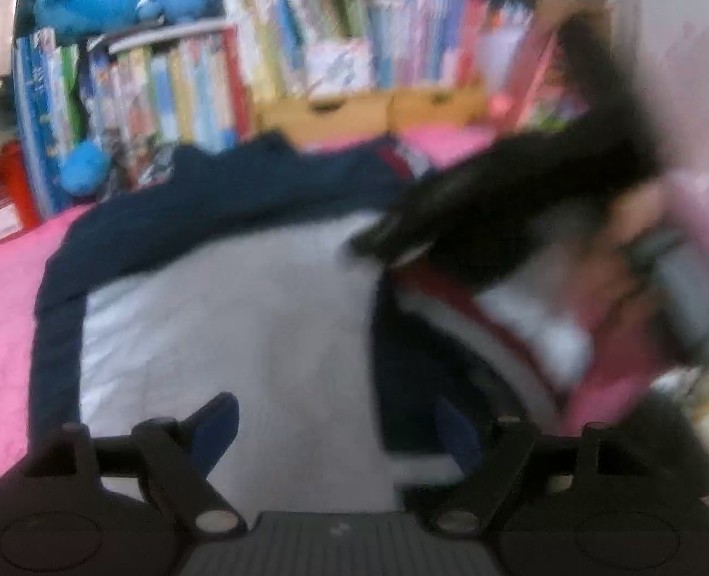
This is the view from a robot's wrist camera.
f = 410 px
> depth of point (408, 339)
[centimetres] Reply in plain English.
Seen from the camera, point (408, 339) lies at a depth of 23.4 centimetres.
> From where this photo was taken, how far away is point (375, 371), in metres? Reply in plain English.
Looking through the camera, point (375, 371) is about 0.213 metres away.
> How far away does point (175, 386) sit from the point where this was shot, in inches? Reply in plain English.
The range from the camera to point (175, 386) is 8.1 inches.
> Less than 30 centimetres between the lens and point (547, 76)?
nope
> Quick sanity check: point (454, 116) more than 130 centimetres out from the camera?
nope
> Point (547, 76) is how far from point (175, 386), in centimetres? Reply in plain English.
From point (175, 386) to point (547, 76) it is 72.1 centimetres.
